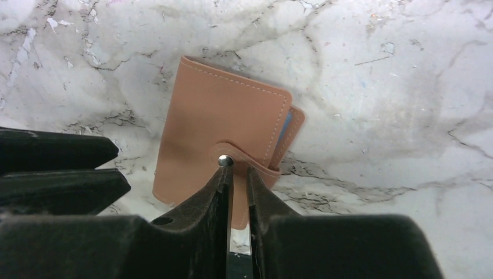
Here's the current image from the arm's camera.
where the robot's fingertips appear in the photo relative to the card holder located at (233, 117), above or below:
below
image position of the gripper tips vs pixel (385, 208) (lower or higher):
higher
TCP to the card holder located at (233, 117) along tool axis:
2.4 cm
